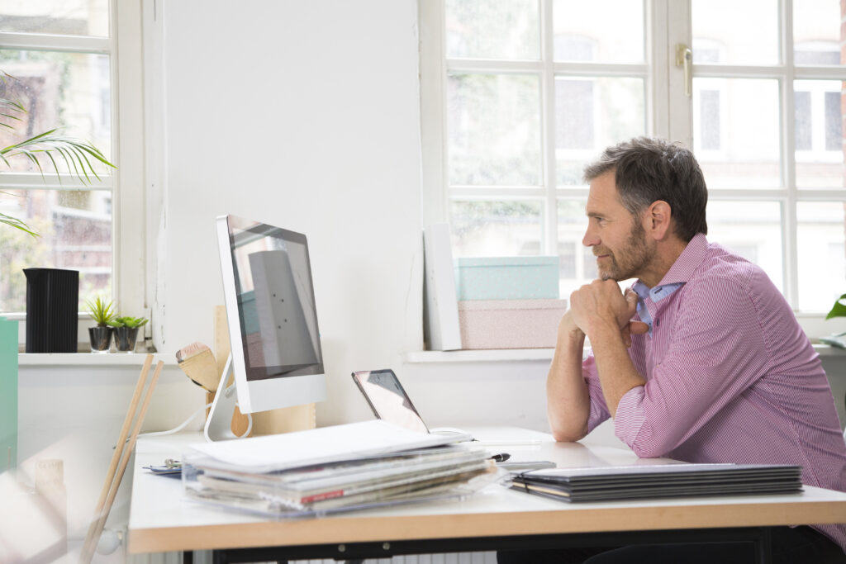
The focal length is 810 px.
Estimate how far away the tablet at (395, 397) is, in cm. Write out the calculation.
Edges: (351, 373), (428, 431)
Real span ≈ 19.5 cm
Span in the image = √((428 - 351)² + (431 - 373)²) = 96 px
Distance from the camera = focal length · real span / span in the image = 810 · 19.5 / 96 = 164.5 cm
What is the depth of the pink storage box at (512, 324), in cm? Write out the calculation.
Edges: (459, 314), (564, 312)
Real span ≈ 30.7 cm
Span in the image = √((564 - 459)² + (314 - 312)²) = 105 px
Distance from the camera = focal length · real span / span in the image = 810 · 30.7 / 105 = 236.8 cm
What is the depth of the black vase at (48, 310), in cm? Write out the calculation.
Edges: (51, 268), (51, 353)
Real span ≈ 22.9 cm
Span in the image = 353 - 268 = 85 px
Distance from the camera = focal length · real span / span in the image = 810 · 22.9 / 85 = 218.2 cm
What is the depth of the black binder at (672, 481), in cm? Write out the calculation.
Edges: (510, 487), (801, 476)
Real span ≈ 36.9 cm
Span in the image = √((801 - 510)² + (487 - 476)²) = 291 px
Distance from the camera = focal length · real span / span in the image = 810 · 36.9 / 291 = 102.7 cm
